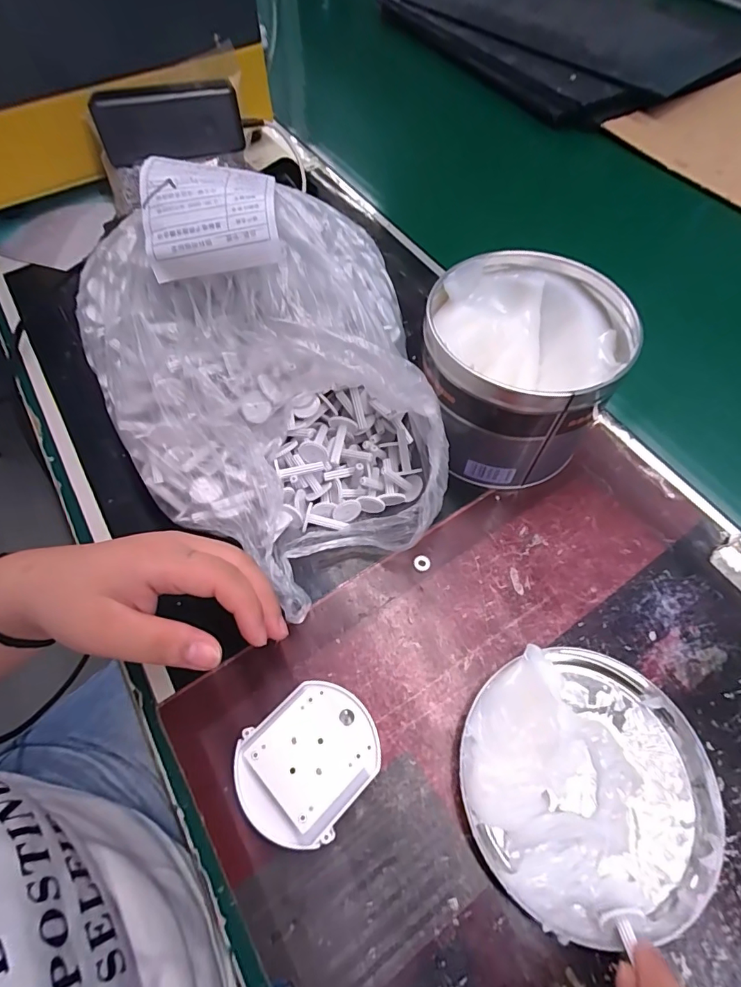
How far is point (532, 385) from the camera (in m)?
0.275
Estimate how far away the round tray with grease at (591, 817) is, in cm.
23.9
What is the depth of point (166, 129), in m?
0.440
